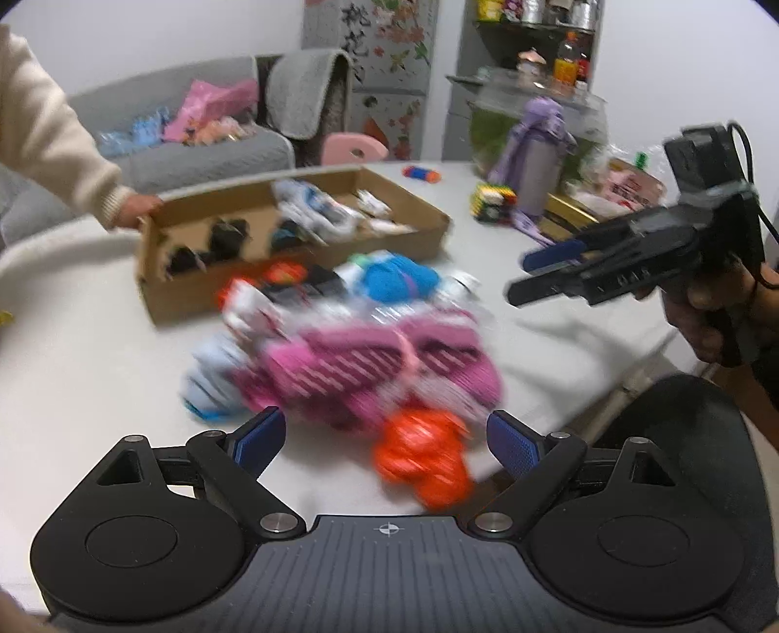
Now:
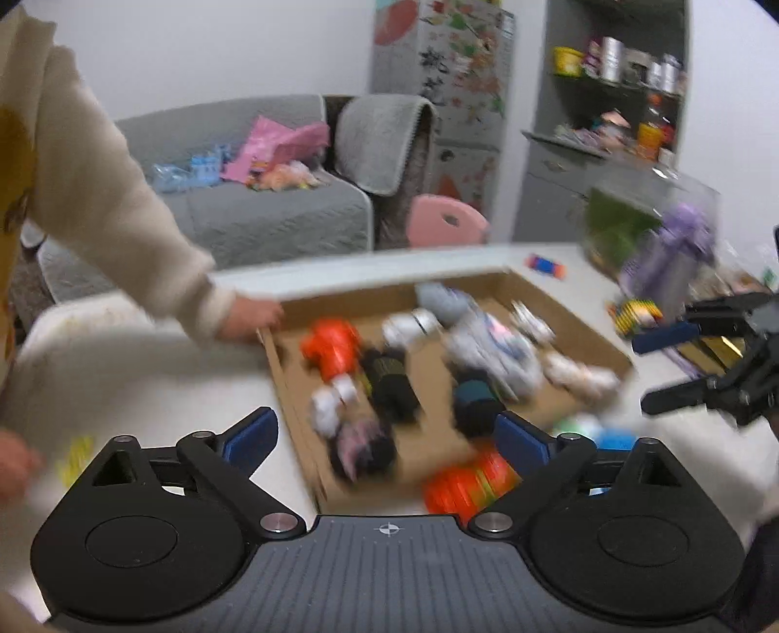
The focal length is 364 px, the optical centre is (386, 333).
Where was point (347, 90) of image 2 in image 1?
[278, 50]
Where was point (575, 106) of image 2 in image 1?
[501, 50]
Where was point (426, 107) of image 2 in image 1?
[341, 57]
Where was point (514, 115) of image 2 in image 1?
[440, 61]
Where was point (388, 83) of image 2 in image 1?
[315, 40]
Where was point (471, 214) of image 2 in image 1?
[374, 146]
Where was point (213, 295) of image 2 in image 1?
[115, 191]
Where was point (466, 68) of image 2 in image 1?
[388, 21]
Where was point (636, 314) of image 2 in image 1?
[484, 195]
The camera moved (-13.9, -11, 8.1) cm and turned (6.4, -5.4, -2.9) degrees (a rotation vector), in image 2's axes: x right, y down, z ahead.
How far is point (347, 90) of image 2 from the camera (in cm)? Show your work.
Match in image 1: (278, 50)
Lens distortion: too large to triangulate
Estimated depth ≈ 145.7 cm
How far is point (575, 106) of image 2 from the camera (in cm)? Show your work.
Match in image 1: (501, 50)
Lens distortion: too large to triangulate
Estimated depth ≈ 121.5 cm
